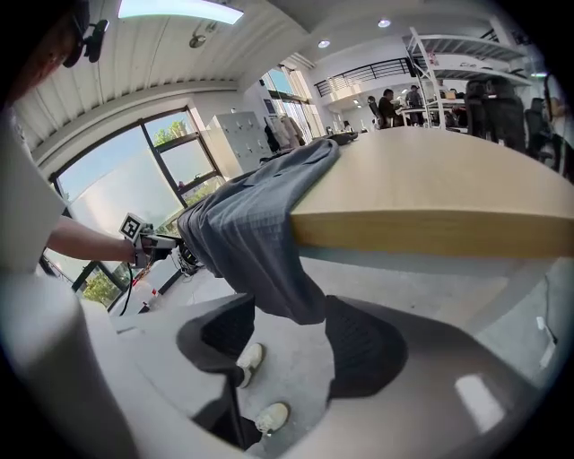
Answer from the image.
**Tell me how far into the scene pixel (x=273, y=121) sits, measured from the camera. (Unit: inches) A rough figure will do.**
108 inches.

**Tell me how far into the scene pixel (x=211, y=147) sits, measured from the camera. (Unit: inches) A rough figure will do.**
82 inches.

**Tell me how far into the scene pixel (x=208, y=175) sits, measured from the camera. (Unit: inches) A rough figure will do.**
89 inches.

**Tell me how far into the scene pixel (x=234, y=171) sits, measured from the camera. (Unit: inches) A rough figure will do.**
86 inches.

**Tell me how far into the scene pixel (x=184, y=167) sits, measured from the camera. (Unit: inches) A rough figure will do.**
76 inches.

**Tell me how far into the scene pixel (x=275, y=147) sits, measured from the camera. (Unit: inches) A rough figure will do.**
115 inches.

